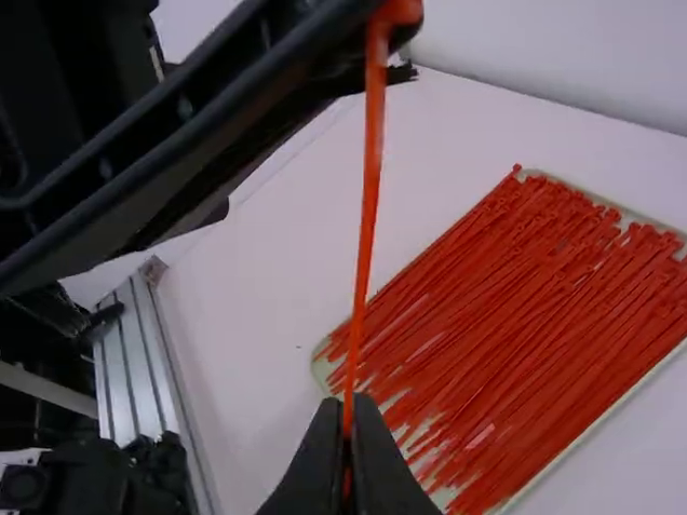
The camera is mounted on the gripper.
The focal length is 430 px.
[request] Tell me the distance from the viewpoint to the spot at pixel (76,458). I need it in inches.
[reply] 13.6 inches
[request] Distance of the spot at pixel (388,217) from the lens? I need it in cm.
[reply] 61.1 centimetres
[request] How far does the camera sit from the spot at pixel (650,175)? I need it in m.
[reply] 0.461 metres
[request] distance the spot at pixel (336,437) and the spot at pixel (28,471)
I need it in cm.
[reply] 37.3 centimetres
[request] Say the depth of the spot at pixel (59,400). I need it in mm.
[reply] 1040 millimetres
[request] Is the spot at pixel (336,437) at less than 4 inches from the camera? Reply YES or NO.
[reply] YES
